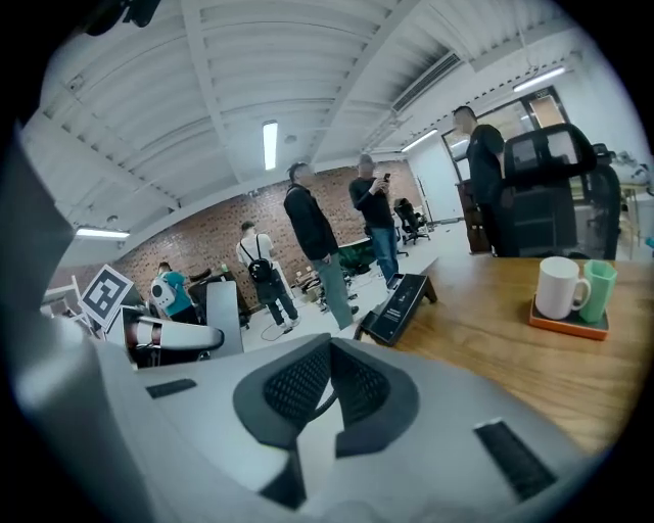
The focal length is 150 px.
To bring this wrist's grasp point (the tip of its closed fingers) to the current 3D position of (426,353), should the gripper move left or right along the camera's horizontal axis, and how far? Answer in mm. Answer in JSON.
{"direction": "right", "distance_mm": 198}

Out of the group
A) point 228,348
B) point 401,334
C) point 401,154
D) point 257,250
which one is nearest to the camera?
point 228,348

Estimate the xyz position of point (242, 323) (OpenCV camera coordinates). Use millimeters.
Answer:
(-1516, 1102, 2395)

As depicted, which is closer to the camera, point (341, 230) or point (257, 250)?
point (257, 250)

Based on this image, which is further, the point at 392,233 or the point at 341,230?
the point at 341,230

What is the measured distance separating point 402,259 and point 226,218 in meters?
3.604

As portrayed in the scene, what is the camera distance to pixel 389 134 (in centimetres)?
268.2

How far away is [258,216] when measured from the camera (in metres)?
3.022

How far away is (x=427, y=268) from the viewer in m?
0.578

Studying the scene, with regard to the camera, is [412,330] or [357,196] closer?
[412,330]

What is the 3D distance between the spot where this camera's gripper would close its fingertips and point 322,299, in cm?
214.7

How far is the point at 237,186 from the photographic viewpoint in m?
2.834

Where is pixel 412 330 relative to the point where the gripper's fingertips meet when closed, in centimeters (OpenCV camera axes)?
(20.4, 11.2, 21.4)

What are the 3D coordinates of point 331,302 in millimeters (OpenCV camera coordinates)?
(23, 375, 1337)

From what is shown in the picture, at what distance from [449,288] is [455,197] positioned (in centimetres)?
446.7

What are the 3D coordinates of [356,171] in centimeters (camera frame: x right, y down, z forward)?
(69.9, -231.6, 362.2)

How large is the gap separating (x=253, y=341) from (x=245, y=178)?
312.5 cm

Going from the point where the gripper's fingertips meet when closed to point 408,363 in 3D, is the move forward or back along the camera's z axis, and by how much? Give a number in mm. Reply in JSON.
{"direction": "back", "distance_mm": 40}

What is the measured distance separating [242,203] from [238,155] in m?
1.012

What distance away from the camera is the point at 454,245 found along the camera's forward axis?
7.247 feet

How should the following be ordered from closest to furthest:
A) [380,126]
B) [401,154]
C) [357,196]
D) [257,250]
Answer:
[357,196], [257,250], [380,126], [401,154]

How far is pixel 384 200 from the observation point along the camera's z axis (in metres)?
1.532

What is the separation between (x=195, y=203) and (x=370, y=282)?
3.832m

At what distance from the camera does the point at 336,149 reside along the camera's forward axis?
10.244 ft

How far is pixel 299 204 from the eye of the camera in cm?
115.6

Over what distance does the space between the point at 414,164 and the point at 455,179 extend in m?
1.292

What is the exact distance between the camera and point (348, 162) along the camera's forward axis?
3527 mm
